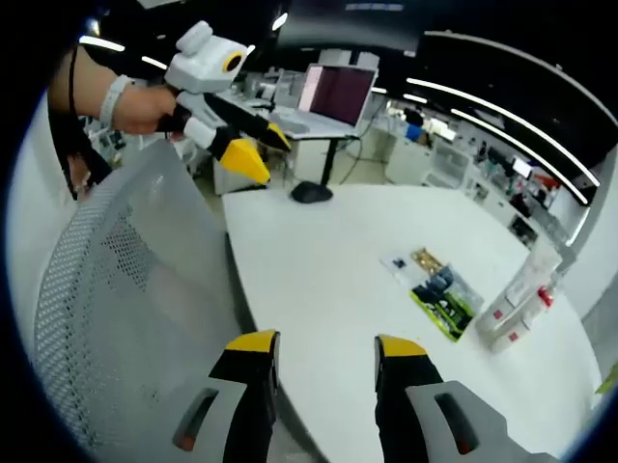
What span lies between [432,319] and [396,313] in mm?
64

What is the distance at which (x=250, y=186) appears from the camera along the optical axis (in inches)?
69.57

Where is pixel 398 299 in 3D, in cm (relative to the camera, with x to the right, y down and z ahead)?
(11.6, 8.8, 28.9)

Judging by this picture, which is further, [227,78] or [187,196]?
[187,196]

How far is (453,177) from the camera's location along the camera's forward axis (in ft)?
5.446

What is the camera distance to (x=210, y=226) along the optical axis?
298 mm

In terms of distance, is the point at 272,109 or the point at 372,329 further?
the point at 272,109

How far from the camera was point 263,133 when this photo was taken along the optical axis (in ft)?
0.755

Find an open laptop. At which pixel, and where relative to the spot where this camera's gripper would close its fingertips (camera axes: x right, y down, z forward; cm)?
[333, 96], offset (2.9, -57.3, 47.1)

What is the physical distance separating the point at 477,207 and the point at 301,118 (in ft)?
3.069

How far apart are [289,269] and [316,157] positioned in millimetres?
1898

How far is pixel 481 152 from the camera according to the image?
3.750m

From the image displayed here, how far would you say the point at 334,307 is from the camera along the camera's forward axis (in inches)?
10.21

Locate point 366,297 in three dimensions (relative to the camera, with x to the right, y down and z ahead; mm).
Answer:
(63, 80, 281)

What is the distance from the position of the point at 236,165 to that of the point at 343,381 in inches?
9.39

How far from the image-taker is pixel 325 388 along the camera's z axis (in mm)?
175

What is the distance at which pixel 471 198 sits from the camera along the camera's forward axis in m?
1.747

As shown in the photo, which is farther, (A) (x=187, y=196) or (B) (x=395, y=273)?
(B) (x=395, y=273)
